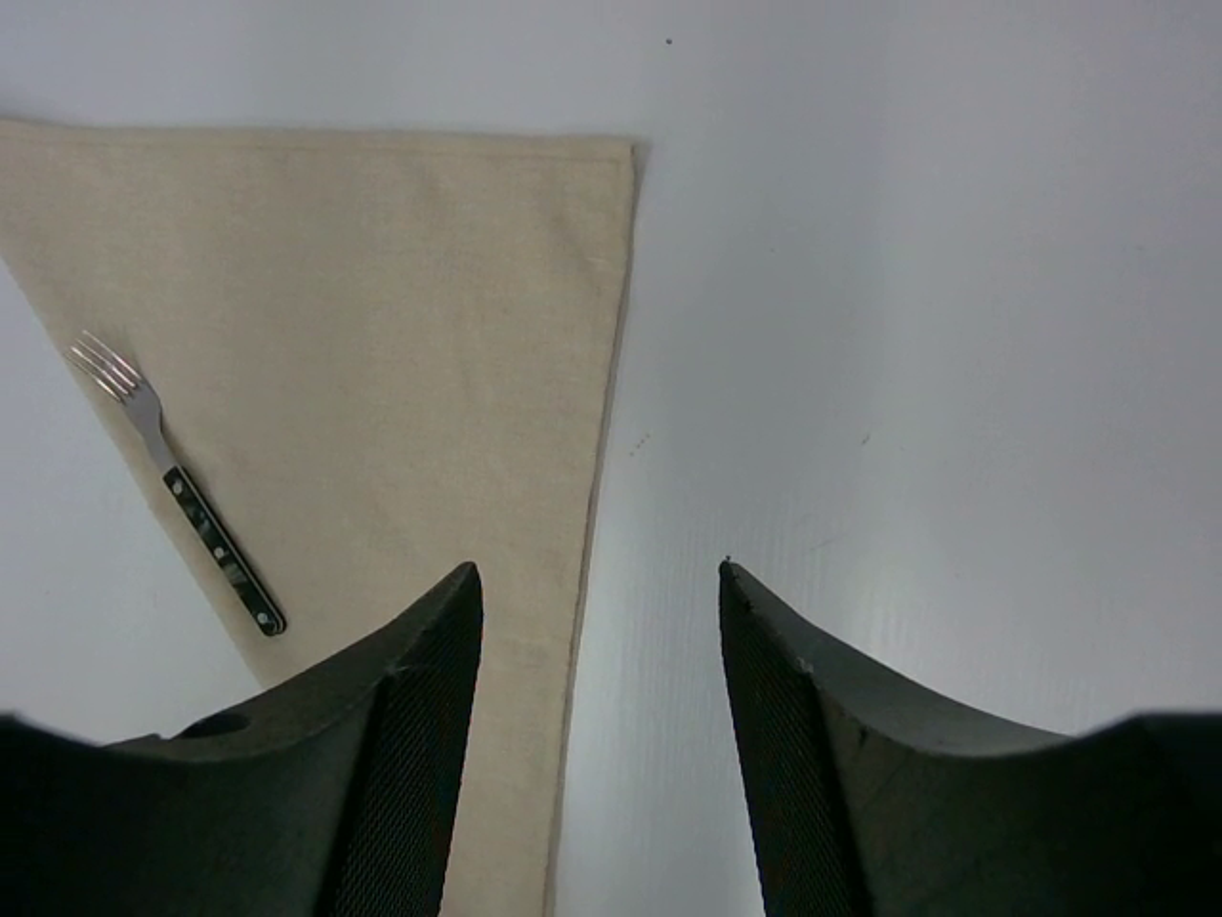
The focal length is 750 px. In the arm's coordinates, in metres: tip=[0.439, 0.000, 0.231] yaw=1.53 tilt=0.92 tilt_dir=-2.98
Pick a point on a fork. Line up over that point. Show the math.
Fork: pixel (117, 377)
Spot straight below the gripper: (718, 516)
Offset right in the image ≈ -0.369 m
Offset up in the image ≈ 0.083 m
Image right, in the arm's axes = (cos(yaw), sin(yaw)) = (cos(1.53), sin(1.53)) = (0.041, 0.999)
Image up, in the arm's axes = (-sin(yaw), cos(yaw)) = (-0.999, 0.041)
Move = offset right × image right + offset up × image up = -0.369 × (0.041, 0.999) + 0.083 × (-0.999, 0.041) = (-0.098, -0.365) m
New position = tip + move = (0.439, 0.000) + (-0.098, -0.365) = (0.341, -0.365) m
Distance to move = √((-0.098)² + (-0.365)²) = 0.378 m
Lined up before moving (within 0.02 m)? 0.378 ≥ 0.02, so no
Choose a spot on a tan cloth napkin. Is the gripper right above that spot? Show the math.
Tan cloth napkin: pixel (367, 319)
Spot straight below the gripper: (718, 516)
Offset right in the image ≈ -0.193 m
Offset up in the image ≈ 0.108 m
Image right, in the arm's axes = (cos(yaw), sin(yaw)) = (cos(1.53), sin(1.53)) = (0.041, 0.999)
Image up, in the arm's axes = (-sin(yaw), cos(yaw)) = (-0.999, 0.041)
Move = offset right × image right + offset up × image up = -0.193 × (0.041, 0.999) + 0.108 × (-0.999, 0.041) = (-0.116, -0.188) m
New position = tip + move = (0.439, 0.000) + (-0.116, -0.188) = (0.323, -0.188) m
Distance to move = √((-0.116)² + (-0.188)²) = 0.221 m
Lined up (within 0.02 m)? 0.221 ≥ 0.02, so no
